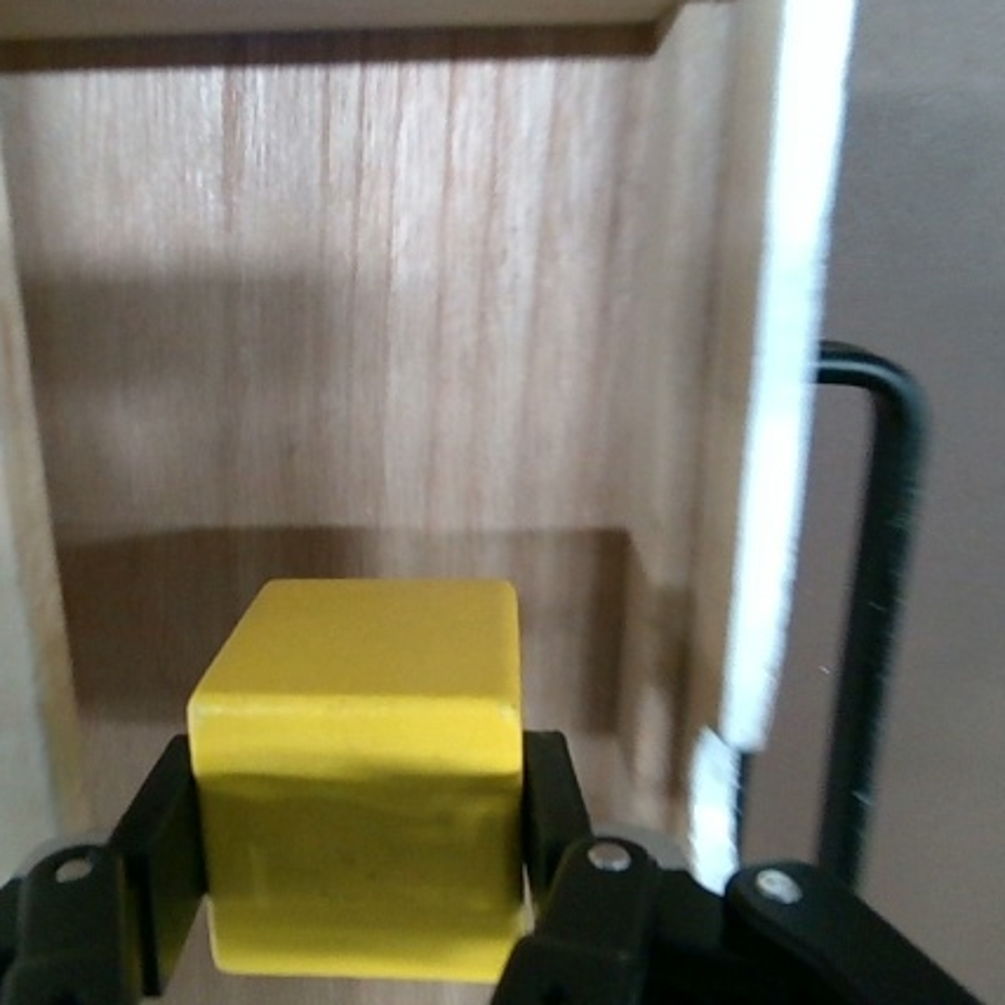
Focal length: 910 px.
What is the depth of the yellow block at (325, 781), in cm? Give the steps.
Physical size ≈ 5.0 cm
Endpoints: (196, 781), (521, 781)
Size in the image = 521 − 196 = 325 px
Distance from the camera = focal length × physical size / size in the image = 910 × 5.0 / 325 = 14.0 cm
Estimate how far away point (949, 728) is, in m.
0.36
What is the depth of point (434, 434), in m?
0.20
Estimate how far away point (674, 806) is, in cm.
19.1
